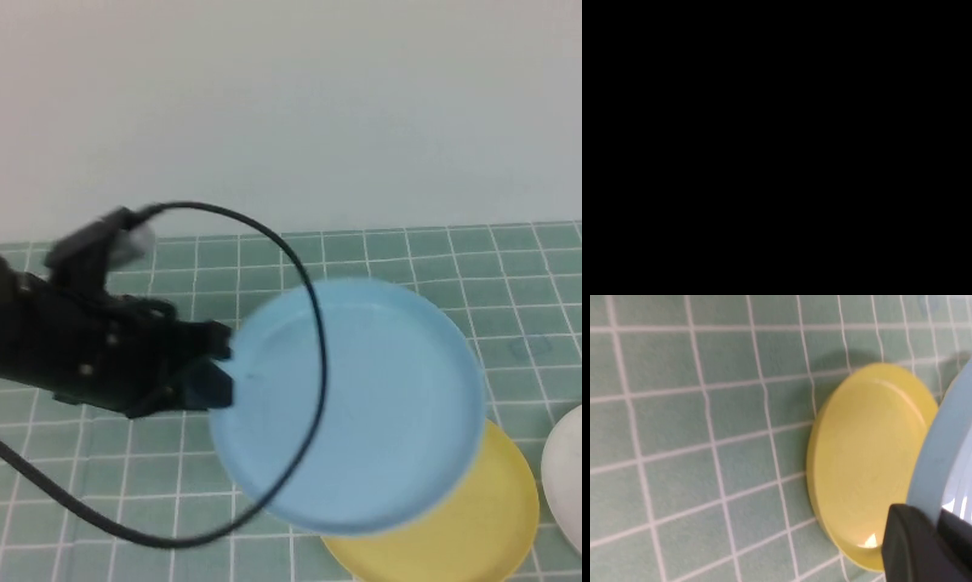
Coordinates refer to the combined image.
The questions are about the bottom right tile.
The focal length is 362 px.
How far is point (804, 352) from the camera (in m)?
0.312
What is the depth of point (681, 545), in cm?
25.2
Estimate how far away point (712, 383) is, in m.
0.268
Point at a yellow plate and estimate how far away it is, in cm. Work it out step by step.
Location: (864, 463)
Endpoints: (833, 542), (893, 364)
Size in the image = √((893 - 833)² + (542 - 364)²) = 188 px
Physical size ≈ 17.6 cm
Distance from the camera = focal length · physical size / size in the image = 362 · 17.6 / 188 = 33.9 cm
